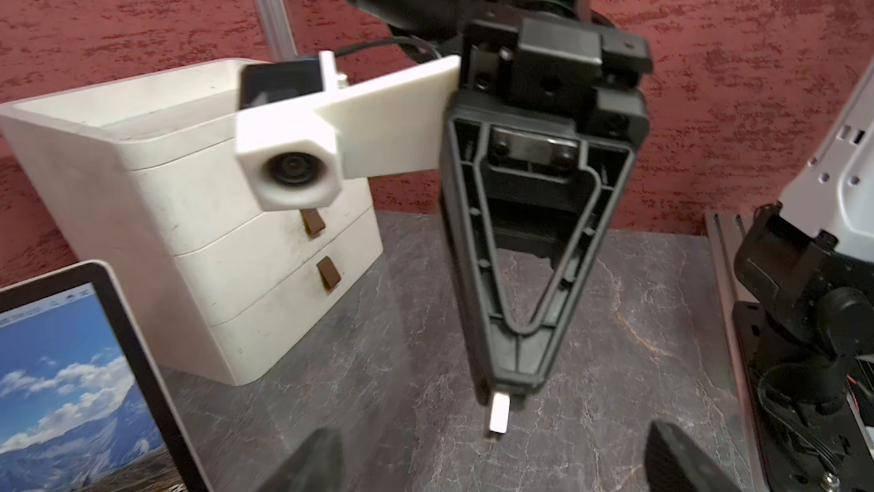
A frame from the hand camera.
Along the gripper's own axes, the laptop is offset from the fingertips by 27.4 cm to the left, 17.4 cm down and 9.7 cm forward.
